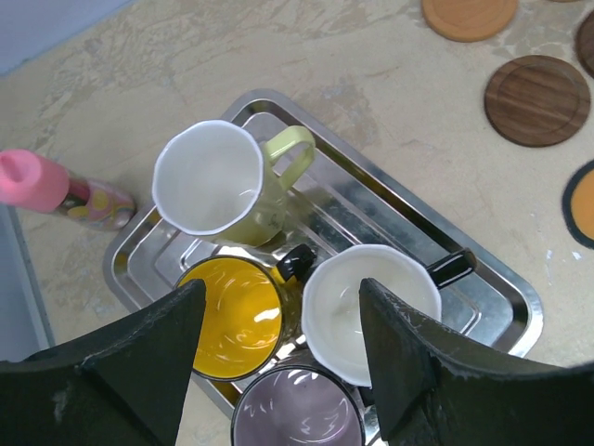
> Which vertical direction in the frame gets the pink-capped bottle @ (35, 183) over to the yellow cup @ (252, 313)?
A) up
B) down
B
> Judging by the photo, are the gripper fingertips left of the pink-capped bottle @ (35, 183) or right of it?
A) left
B) right
B
> which way does the silver tray @ (345, 203) need to move to get to the pink-capped bottle @ (35, 183)? left or right?
A) right
B) left
B
> Horizontally in the image, is the silver tray @ (345, 203) on the left or the right of the yellow cup @ (252, 313)?
A) right
B) left
A
> Measured from the yellow cup @ (252, 313), is the silver tray @ (345, 203) up or down in the camera frame?
A) down
B) up
B
